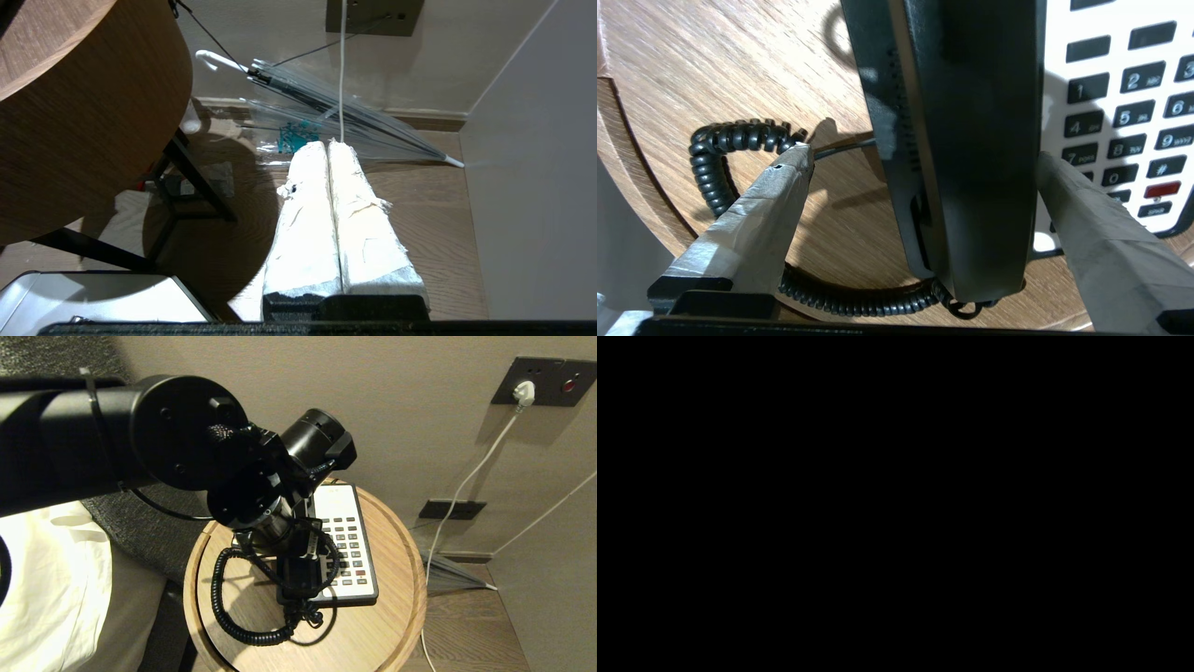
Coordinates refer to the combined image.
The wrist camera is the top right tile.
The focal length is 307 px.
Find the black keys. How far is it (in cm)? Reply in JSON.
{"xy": [1133, 122], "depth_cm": 13.4}
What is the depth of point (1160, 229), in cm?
16.2
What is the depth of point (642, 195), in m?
0.191
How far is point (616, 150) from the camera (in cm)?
17.8
